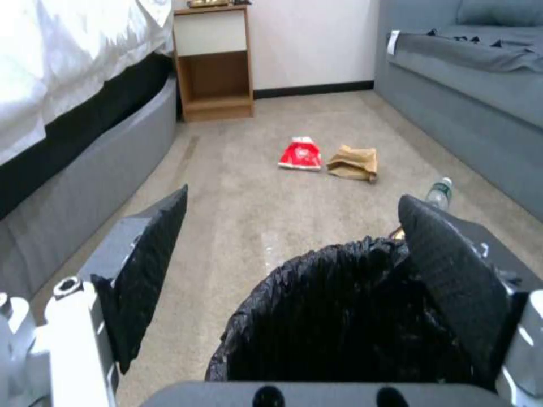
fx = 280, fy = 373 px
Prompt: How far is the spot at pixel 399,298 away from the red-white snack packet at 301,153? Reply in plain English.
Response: distance from the spot at pixel 399,298 to the red-white snack packet at 301,153 is roughly 81.9 centimetres

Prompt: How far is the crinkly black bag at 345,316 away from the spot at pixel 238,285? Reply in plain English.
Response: distance from the crinkly black bag at 345,316 to the spot at pixel 238,285 is roughly 39.2 centimetres

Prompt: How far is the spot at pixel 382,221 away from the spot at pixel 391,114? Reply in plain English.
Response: distance from the spot at pixel 382,221 to the spot at pixel 391,114 is roughly 86.0 centimetres

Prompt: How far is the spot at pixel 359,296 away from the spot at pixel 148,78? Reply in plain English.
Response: distance from the spot at pixel 359,296 to the spot at pixel 148,78 is roughly 121.9 centimetres

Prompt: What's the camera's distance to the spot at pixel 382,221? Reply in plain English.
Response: The camera sees the spot at pixel 382,221 at a depth of 79.2 centimetres.

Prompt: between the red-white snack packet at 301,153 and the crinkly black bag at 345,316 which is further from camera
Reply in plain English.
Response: Given the red-white snack packet at 301,153 and the crinkly black bag at 345,316, the farther one from the lens is the red-white snack packet.

